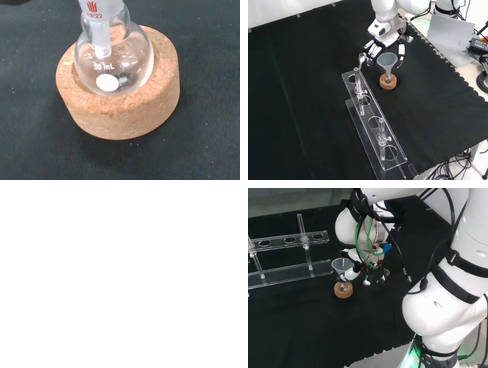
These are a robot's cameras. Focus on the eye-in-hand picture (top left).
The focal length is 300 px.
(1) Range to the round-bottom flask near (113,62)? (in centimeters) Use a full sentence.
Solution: The camera sees the round-bottom flask near (113,62) at a depth of 16.7 centimeters.
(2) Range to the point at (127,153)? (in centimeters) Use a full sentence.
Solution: The camera sees the point at (127,153) at a depth of 18.3 centimeters.
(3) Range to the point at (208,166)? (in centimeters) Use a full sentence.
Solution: The camera sees the point at (208,166) at a depth of 16.9 centimeters.
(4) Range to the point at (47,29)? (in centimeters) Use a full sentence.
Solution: The camera sees the point at (47,29) at a depth of 27.9 centimeters.
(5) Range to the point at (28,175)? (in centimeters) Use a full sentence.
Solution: The camera sees the point at (28,175) at a depth of 18.5 centimeters.
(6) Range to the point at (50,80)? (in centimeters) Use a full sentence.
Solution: The camera sees the point at (50,80) at a depth of 23.6 centimeters.
